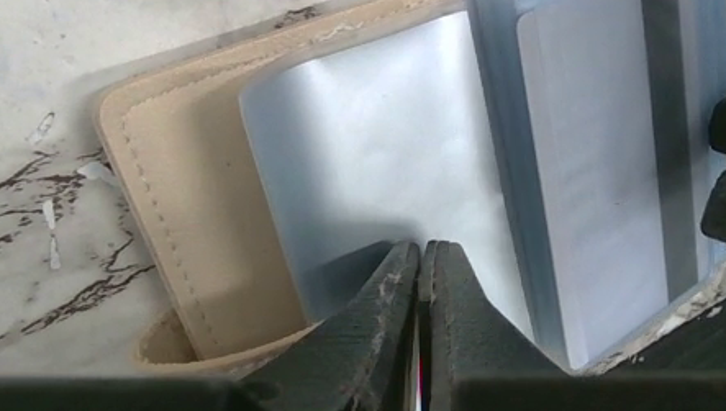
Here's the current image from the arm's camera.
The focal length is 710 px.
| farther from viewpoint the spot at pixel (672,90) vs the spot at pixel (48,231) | the spot at pixel (672,90) |
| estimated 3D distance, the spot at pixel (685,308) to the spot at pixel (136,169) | 6.5 inches |
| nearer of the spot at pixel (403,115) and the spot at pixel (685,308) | the spot at pixel (403,115) |
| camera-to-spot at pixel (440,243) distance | 5.7 inches |
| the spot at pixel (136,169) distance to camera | 4.9 inches |
